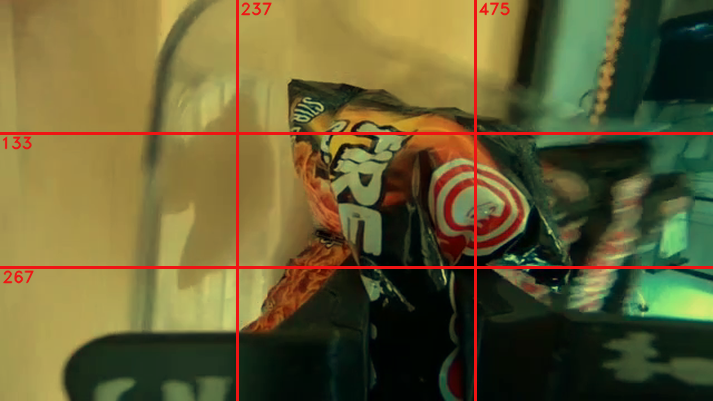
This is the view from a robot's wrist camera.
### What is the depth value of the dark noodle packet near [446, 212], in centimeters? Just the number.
7.5

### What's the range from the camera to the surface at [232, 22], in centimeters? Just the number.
16.4

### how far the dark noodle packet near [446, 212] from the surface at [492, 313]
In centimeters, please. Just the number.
2.2

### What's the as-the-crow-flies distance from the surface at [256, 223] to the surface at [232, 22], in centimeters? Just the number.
9.7

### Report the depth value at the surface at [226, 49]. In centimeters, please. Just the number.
16.6

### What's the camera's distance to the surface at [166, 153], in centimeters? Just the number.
16.1

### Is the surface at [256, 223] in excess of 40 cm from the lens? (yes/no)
no

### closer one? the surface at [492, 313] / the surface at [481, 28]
surface at [492, 313]

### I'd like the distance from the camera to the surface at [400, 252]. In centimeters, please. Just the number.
7.6

